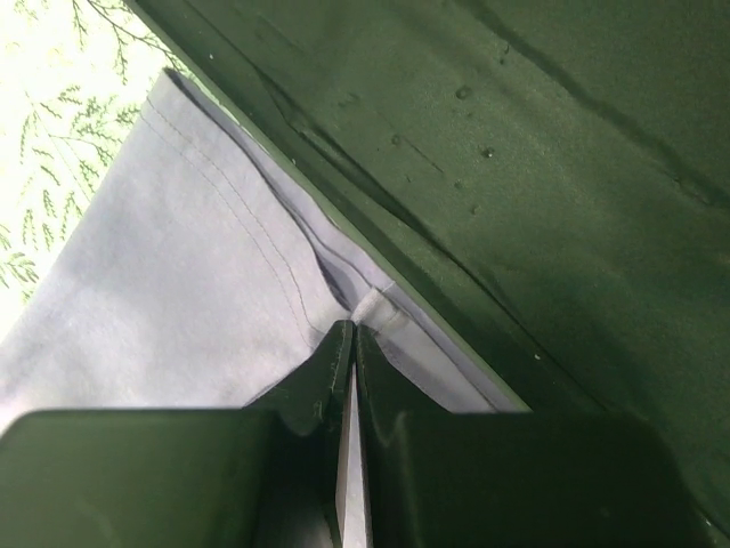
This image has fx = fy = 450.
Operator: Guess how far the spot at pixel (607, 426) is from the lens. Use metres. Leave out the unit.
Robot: 0.033
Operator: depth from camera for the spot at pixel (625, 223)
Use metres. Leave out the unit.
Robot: 0.131
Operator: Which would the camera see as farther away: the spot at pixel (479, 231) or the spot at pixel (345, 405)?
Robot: spot at pixel (479, 231)
